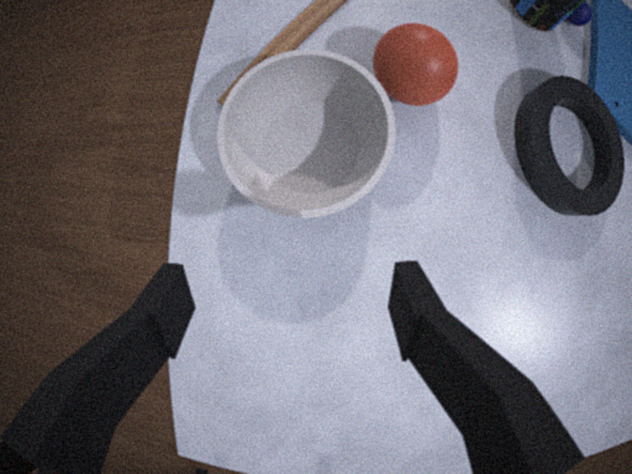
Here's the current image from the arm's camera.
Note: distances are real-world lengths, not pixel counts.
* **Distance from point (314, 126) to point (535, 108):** 0.164 m
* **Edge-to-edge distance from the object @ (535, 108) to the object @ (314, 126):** 0.108 m
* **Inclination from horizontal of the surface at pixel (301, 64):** 84°
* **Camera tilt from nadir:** 5°
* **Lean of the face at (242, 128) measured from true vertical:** 16°
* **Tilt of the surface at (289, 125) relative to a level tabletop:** 0°
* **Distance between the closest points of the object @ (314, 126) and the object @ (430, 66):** 0.009 m
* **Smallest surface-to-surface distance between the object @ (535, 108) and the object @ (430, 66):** 0.063 m
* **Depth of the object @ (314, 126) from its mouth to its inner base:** 0.044 m
